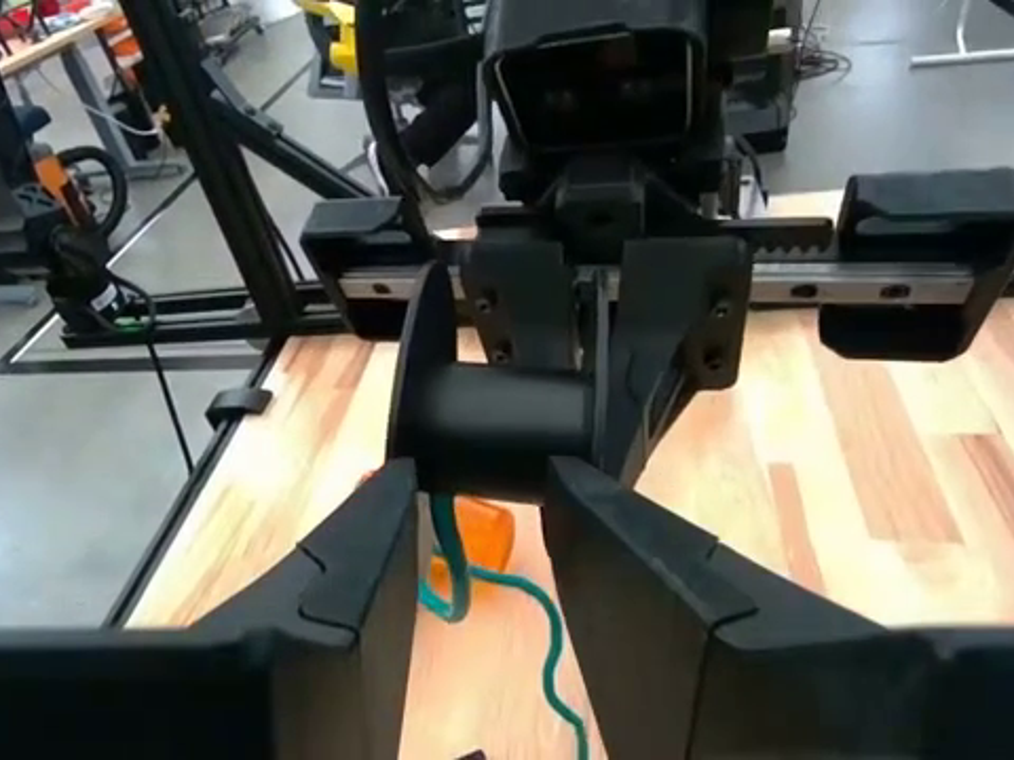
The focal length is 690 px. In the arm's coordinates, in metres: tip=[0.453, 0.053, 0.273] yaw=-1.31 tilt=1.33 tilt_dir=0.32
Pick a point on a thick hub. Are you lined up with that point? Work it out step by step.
Thick hub: at (501, 431)
Going straight down, the gripper lands: below the image
Offset right in the image: about 0.006 m
Offset up in the image: about 0.019 m
Image right, in the arm's axes = (cos(yaw), sin(yaw)) = (cos(-1.31), sin(-1.31)) = (0.258, -0.966)
Image up, in the arm's axes = (-sin(yaw), cos(yaw)) = (0.966, 0.258)
Move = offset right * image right + offset up * image up = 0.006 * (0.258, -0.966) + 0.019 * (0.966, 0.258) = (0.020, -0.001) m
Target = tip + move = (0.453, 0.053) + (0.020, -0.001) = (0.473, 0.052) m
Length of the move = sqrt(0.020^2 + (-0.001)^2) = 0.02002 m
Lined up (within 0.02 m)? 0.02002 >= 0.02, so no
